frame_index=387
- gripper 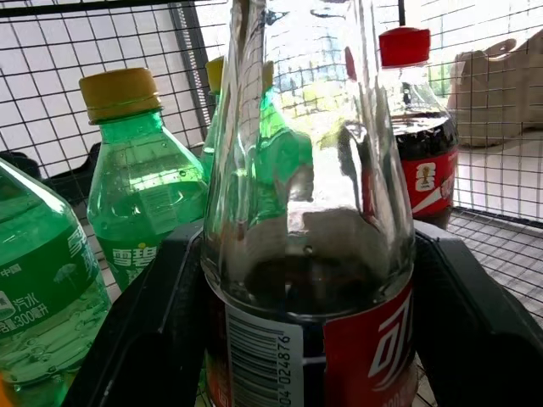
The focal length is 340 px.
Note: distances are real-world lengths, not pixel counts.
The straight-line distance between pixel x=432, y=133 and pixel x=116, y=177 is 14.5 cm.
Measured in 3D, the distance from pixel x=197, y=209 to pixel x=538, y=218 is 26.9 cm.
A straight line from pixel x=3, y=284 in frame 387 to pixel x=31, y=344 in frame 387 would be 2.7 cm long.
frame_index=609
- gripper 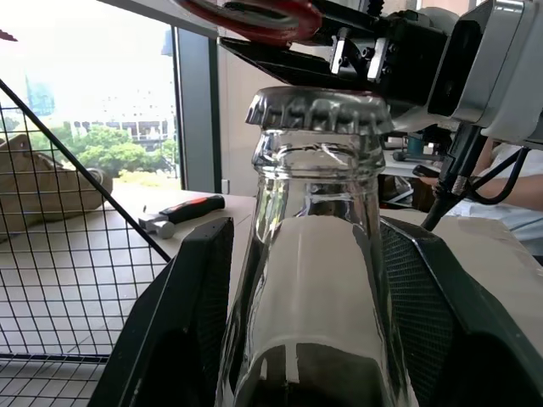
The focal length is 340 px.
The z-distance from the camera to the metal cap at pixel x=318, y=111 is 7.5 cm.
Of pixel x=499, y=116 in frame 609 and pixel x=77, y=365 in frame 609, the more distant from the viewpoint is pixel x=77, y=365 in frame 609.
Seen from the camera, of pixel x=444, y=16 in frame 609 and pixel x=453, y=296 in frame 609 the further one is pixel x=444, y=16 in frame 609.
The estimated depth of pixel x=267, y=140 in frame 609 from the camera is 8.2 cm.
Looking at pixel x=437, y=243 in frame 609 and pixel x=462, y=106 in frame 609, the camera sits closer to pixel x=437, y=243 in frame 609.
